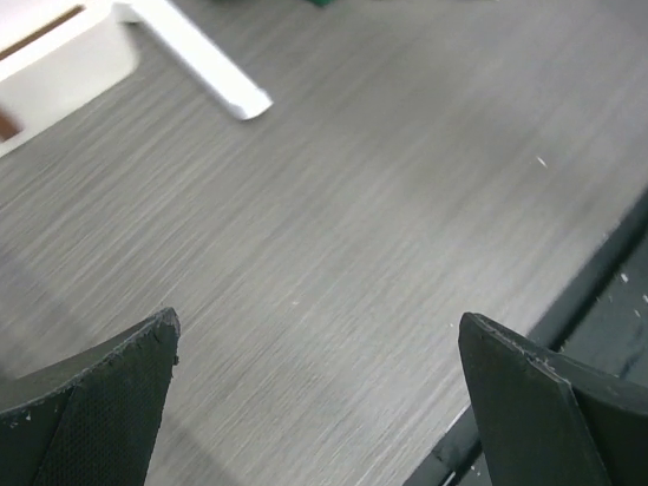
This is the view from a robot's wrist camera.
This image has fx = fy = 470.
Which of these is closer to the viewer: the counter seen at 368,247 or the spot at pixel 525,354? the spot at pixel 525,354
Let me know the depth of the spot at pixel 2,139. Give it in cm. 41.8 centimeters
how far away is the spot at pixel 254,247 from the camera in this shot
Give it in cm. 42.6 centimeters
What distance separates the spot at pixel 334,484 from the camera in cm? 38.1 centimeters
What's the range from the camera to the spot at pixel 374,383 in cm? 40.3 centimeters
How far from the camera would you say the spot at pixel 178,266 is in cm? 41.7 centimeters
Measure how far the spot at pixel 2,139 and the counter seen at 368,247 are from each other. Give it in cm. 34.2 centimeters
